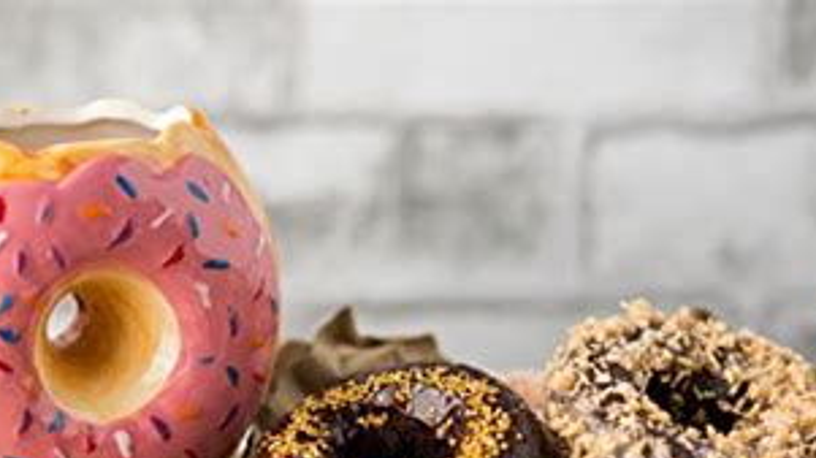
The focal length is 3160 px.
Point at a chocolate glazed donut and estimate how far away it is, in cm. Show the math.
Position in the image: (413, 451)
Opposite edges: (258, 451), (557, 451)
Size in pixels = 557 − 258 = 299 px
True size ≈ 8.0 cm
Distance = focal length × true size ÷ size in pixels = 3160 × 8.0 ÷ 299 = 84.5 cm
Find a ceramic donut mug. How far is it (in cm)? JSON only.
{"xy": [12, 318], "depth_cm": 83.0}
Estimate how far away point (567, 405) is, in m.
0.876
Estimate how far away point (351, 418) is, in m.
0.869
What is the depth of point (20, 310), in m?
0.830
